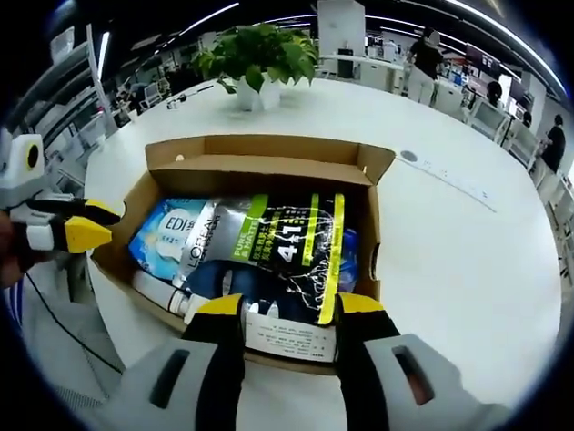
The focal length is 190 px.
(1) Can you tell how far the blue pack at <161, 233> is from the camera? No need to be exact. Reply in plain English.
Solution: I'd estimate 8 in.
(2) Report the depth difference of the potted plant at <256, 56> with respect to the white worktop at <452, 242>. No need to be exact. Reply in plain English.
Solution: My estimate is 6 in.
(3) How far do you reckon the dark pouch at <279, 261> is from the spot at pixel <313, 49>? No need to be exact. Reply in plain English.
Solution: roughly 24 in
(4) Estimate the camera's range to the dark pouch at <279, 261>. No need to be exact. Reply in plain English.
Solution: Around 6 in.
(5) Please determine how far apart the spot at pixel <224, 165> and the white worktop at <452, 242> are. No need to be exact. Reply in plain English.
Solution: They're about 13 in apart.
